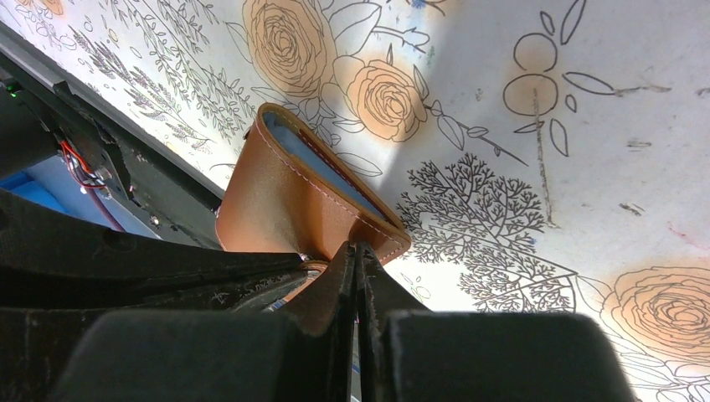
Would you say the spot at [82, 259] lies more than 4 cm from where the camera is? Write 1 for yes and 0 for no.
1
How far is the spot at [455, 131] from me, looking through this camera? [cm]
10.6 cm.
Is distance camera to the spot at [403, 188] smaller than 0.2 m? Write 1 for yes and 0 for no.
1
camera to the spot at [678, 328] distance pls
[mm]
104 mm.
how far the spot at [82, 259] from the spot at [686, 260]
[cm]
15.2 cm.
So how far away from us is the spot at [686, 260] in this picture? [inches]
3.6 in.
